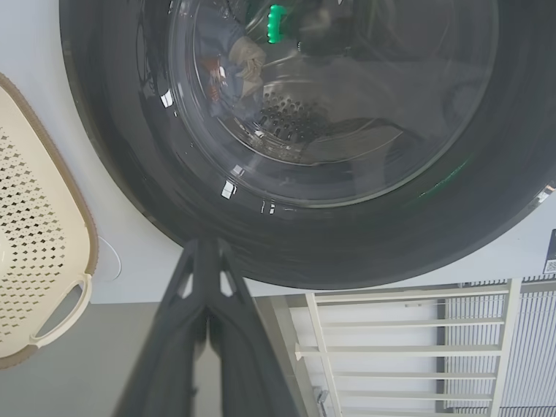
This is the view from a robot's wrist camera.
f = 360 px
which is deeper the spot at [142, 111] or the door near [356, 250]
The door near [356, 250]
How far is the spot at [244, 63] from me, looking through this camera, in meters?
About 0.349m
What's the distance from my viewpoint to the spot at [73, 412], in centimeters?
About 51.0cm
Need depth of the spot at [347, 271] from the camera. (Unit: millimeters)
About 401mm
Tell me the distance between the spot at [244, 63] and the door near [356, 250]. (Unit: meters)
About 0.224m
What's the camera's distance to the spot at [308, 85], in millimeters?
About 354mm
